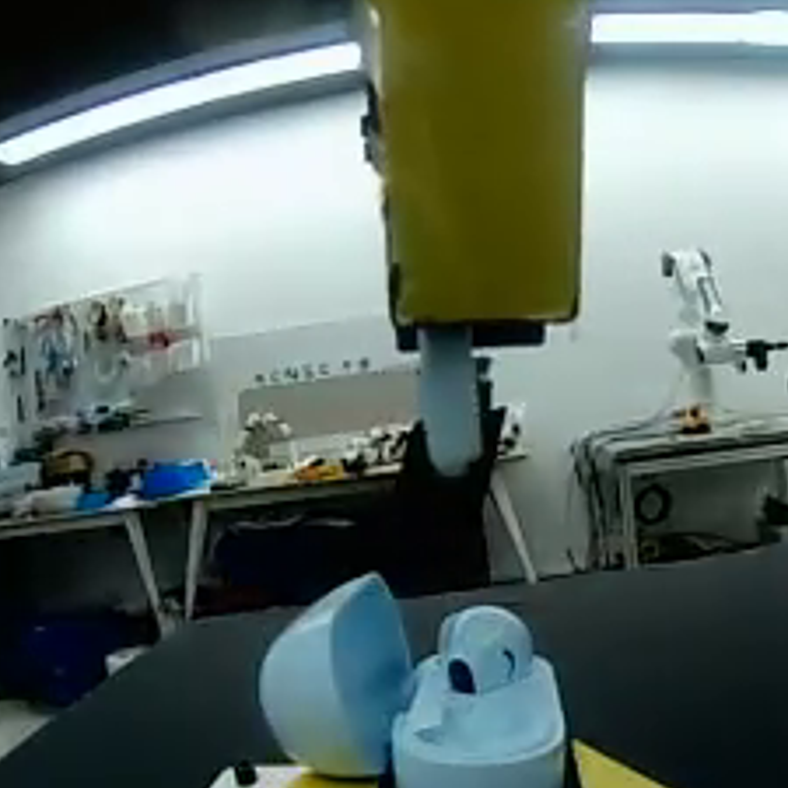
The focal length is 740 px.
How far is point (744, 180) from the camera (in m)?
3.035
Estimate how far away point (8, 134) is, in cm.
258.5
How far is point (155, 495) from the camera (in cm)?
268.1
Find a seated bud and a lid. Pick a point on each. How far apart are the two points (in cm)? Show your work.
Seated bud: pixel (485, 635), depth ≈ 11.0 cm
Lid: pixel (341, 674), depth ≈ 10.2 cm
Offset in the image plane ≈ 2.1 cm
Depth offset = 11.0 − 10.2 = 0.8 cm
Total distance = √(offset in the image plane² + depth offset²) = √(2.1² + 0.8²) = 2.2 cm
